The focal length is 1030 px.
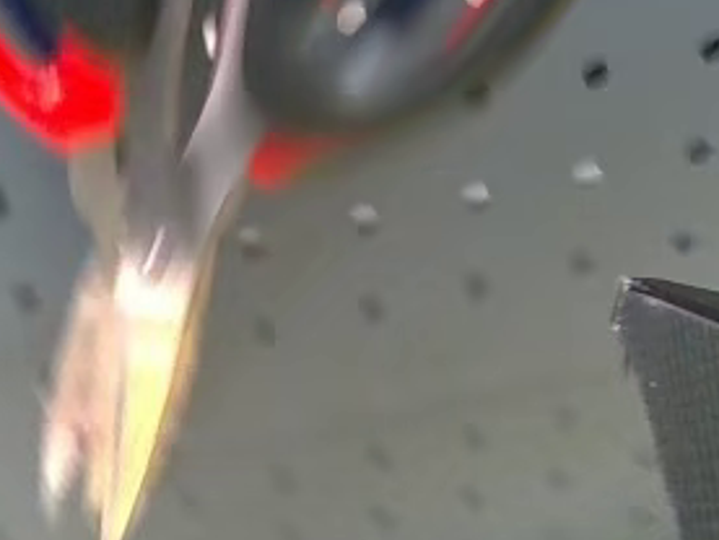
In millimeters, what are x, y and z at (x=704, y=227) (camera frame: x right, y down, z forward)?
(68, -9, 219)

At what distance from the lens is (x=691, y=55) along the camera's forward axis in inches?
7.59

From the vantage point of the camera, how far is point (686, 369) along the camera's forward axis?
0.100 metres

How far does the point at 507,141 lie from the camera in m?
0.194

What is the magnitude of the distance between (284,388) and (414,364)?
0.094 ft

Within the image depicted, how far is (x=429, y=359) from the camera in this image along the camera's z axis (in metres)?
0.228

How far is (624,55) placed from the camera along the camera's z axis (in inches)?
7.44

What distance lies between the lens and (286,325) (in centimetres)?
21.0

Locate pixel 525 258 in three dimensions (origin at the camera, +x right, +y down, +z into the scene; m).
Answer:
(0.032, -0.003, 0.213)

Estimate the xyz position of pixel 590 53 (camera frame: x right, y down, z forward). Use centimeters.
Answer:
(4.0, -3.8, 18.7)

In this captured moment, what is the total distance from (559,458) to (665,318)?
165mm

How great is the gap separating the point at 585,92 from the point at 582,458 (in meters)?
0.107

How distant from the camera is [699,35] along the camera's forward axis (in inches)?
7.50

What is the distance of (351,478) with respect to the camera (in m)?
0.249

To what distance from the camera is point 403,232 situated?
0.201 metres
